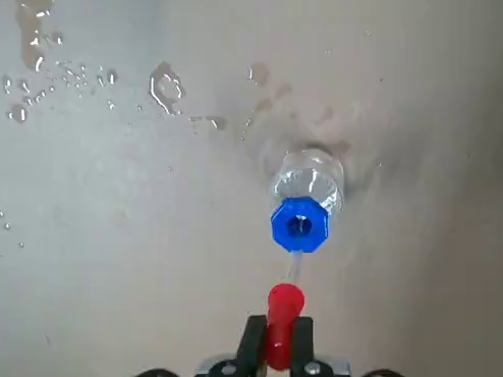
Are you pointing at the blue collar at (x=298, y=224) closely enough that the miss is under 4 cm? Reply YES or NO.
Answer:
YES
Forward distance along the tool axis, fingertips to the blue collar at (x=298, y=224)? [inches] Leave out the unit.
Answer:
3.8
